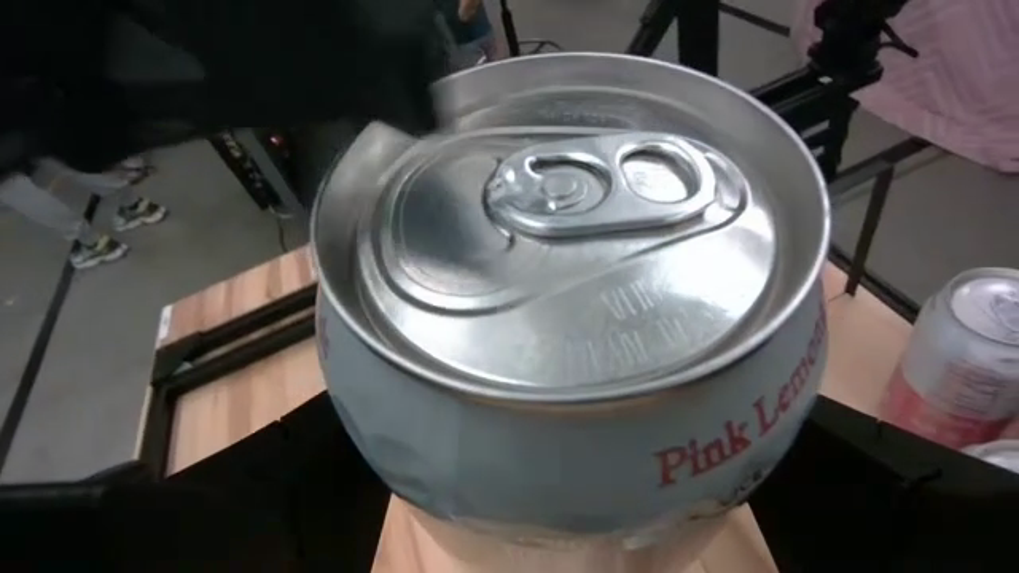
How wide does the hand have to open to take the silver-topped can seen at (570, 245) (centimetres)? Roughly is fine. -> 6cm
So how far away from us is the silver-topped can seen at (570, 245) in this picture (centimetres)? Roughly is fine. -> 6cm
